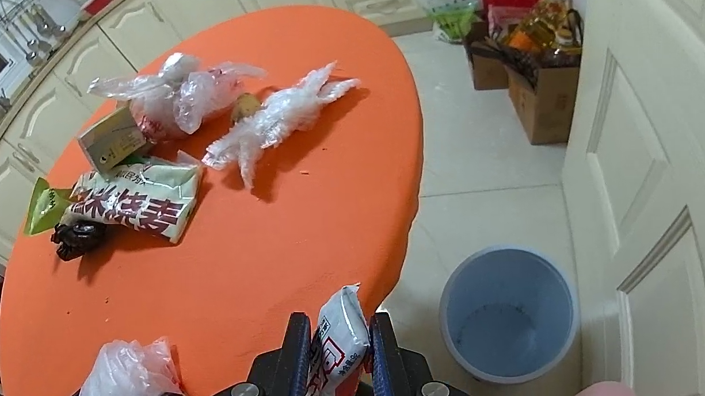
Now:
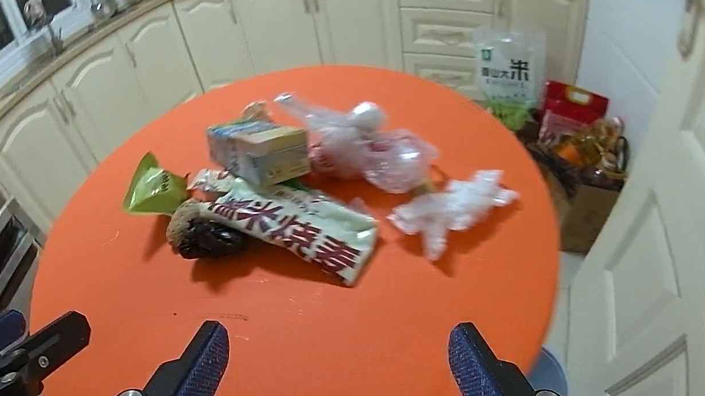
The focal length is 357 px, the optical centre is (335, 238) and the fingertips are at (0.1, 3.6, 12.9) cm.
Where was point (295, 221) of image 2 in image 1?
[125, 195]
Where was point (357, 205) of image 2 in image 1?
[182, 158]
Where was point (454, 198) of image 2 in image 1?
[266, 112]
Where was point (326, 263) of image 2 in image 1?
[150, 227]
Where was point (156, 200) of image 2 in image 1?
[48, 217]
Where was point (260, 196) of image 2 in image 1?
[106, 182]
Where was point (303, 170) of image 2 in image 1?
[136, 144]
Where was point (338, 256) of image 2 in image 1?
[161, 216]
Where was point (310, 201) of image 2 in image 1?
[142, 171]
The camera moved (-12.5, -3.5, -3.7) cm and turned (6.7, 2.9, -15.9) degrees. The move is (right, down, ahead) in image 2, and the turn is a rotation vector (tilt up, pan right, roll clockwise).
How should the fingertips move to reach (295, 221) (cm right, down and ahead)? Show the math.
Match in image 1: (125, 195)
Lens distortion: too large to triangulate
Depth ≈ 26.6 cm
Right of the camera = (x - centre x) × depth / focal length = (295 - 335) × 26.6 / 357 = -3.0 cm
Down from the camera = (y - centre y) × depth / focal length = (221 - 238) × 26.6 / 357 = -1.3 cm
Offset = (right, down, depth) - fingertips = (-3.0, -1.3, 26.6) - (0.1, 3.6, 12.9) = (-3.1, -4.9, 13.7) cm
Between the fingers? no
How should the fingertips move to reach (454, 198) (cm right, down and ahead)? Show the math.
Match in image 1: (266, 112)
Lens distortion: small
With the camera's turn undone = (266, 112) rotated by (-6.7, -2.9, 15.9) degrees = (281, 140)
Shift in x = 281 - 454 = -173 px
Pixels from centre = 281 - 335 = -54 px
Depth = (focal length × move right - pixels from centre × move ahead) / shift = (357 × (-12.5) - (-54) × (-3.7)) / (-173) = (-4462.5 - 199.8) / (-173) = -4662.3 / (-173) = 26.9 cm
Right of the camera ≈ 9.3 cm
Down from the camera ≈ -3.1 cm
Offset = (right, down, depth) - fingertips = (9.3, -3.1, 26.9) - (0.1, 3.6, 12.9) = (9.2, -6.7, 14.0) cm
Between the fingers? no
